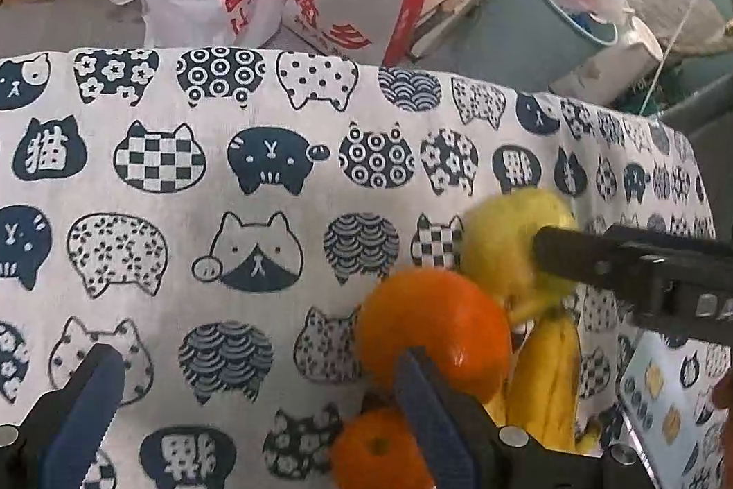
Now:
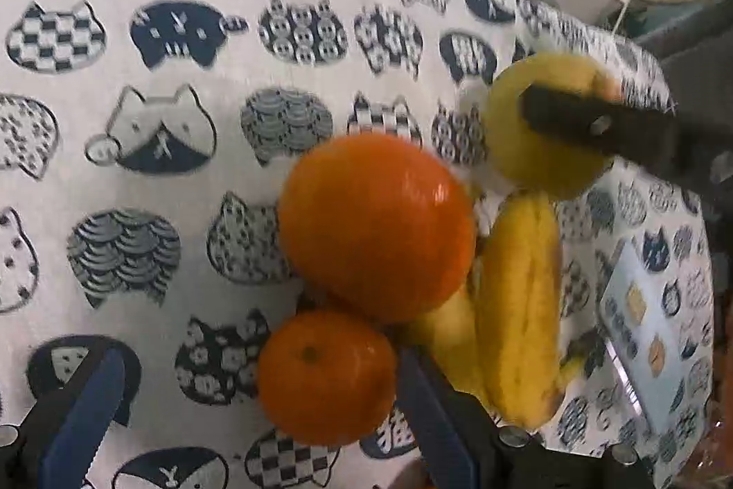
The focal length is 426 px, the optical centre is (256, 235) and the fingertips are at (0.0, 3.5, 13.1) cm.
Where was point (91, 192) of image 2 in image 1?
[198, 307]
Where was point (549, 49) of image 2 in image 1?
[589, 150]
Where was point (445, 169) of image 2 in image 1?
[489, 296]
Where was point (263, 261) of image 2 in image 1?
[338, 364]
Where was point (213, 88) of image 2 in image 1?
[300, 213]
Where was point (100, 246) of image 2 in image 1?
[206, 353]
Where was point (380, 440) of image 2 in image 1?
out of view
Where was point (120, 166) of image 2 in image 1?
[222, 283]
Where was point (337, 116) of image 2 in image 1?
[403, 237]
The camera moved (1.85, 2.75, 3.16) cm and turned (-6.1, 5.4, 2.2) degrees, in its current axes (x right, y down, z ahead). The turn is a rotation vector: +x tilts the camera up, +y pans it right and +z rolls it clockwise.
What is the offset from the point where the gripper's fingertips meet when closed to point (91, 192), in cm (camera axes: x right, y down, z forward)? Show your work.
Match in image 1: (198, 307)
Lens distortion: small
Without the rotation = (198, 307) rotated by (6.1, -5.4, -2.2) degrees = (159, 265)
Shift in y = 265 - 192 = 73 px
Pixels from centre = 265 - 235 = 30 px
Depth = (focal length × move down - pixels from centre × move ahead) / shift = (426 × 2.75 - 30 × 3.16) / 73 = (1171.5 - 94.8) / 73 = 1076.7 / 73 = 14.7 cm
Right of the camera ≈ -6.1 cm
Down from the camera ≈ -1.6 cm
From the fingertips = (right, down, depth) - fingertips = (-6.1, -1.6, 14.7) - (0.0, 3.5, 13.1) = (-6.1, -5.1, 1.6) cm
Between the fingers? no
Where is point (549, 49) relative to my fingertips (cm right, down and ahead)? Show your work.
Match in image 1: (589, 150)
Lens distortion: too large to triangulate
Estimated depth ≈ 20.8 cm
Right of the camera ≈ 19.0 cm
Down from the camera ≈ -12.1 cm
From the fingertips = (right, down, depth) - fingertips = (19.0, -12.1, 20.8) - (0.0, 3.5, 13.1) = (19.0, -15.6, 7.7) cm
Between the fingers? no
